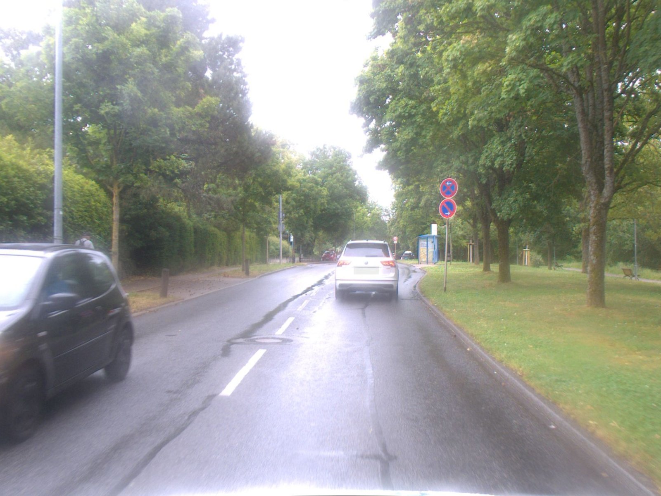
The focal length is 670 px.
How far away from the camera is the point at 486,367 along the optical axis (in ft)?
27.9

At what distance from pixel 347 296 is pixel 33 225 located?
8124mm

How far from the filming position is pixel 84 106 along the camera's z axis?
51.5 ft

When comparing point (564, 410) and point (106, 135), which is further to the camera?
point (106, 135)

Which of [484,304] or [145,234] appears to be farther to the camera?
[145,234]

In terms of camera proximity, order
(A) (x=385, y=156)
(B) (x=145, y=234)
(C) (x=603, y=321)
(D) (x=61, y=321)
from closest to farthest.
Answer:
1. (D) (x=61, y=321)
2. (C) (x=603, y=321)
3. (A) (x=385, y=156)
4. (B) (x=145, y=234)

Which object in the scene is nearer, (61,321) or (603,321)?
(61,321)

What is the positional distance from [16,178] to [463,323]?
10767mm

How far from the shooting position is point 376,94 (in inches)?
890

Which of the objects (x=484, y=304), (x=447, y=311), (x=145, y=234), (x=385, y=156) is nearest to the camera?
(x=447, y=311)

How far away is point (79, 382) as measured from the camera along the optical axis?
6.17 meters

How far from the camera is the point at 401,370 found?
8.07 metres

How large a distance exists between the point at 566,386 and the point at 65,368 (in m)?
4.70

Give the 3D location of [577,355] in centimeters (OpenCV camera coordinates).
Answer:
(302, 125, 809)

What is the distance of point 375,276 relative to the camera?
17917 millimetres

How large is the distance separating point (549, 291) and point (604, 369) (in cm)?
1165

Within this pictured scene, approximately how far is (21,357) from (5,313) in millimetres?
369

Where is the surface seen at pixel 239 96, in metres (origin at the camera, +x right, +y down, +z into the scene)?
(-3.07, -4.85, 22.54)

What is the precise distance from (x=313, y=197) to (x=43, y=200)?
4047cm

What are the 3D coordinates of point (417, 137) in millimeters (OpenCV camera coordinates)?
(2807, -3404, 21552)

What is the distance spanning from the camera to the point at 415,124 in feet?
71.5

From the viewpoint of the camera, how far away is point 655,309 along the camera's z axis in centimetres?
1305

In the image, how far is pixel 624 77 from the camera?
40.4 feet
